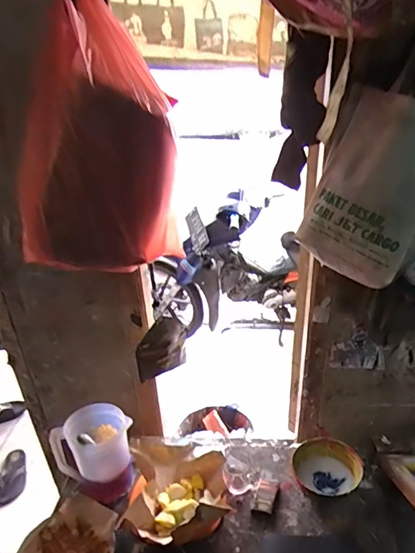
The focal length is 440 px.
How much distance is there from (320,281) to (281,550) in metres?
0.634

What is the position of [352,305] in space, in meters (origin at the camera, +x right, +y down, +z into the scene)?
(0.353, 0.073, 1.039)

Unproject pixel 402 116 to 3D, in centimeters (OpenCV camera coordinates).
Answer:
(32.9, -26.3, 75.3)

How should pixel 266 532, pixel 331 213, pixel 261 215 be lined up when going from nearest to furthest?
pixel 331 213 → pixel 266 532 → pixel 261 215

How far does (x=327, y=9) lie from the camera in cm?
65.9

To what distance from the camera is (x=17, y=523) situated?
1.961 meters

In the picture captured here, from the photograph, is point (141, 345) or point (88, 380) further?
point (88, 380)

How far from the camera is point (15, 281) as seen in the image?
1.134 m

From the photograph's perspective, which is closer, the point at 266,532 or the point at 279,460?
the point at 266,532

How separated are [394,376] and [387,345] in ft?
0.358

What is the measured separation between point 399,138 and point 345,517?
842mm

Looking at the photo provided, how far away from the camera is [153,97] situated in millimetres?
747

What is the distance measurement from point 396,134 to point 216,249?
184.1cm

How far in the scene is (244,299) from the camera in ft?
9.735

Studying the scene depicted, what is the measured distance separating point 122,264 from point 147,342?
30.2 centimetres

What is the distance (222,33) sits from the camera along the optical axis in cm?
247.4

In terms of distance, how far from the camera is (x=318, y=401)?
3.922 ft

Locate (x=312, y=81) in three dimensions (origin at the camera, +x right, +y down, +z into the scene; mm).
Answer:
(198, -353, 854)

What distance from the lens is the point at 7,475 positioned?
6.837 feet

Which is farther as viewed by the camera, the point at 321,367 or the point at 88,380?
the point at 88,380

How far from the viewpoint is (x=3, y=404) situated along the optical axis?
2618 millimetres

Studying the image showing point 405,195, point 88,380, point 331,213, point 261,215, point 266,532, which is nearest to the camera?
point 405,195

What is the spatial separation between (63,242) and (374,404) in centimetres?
91.7
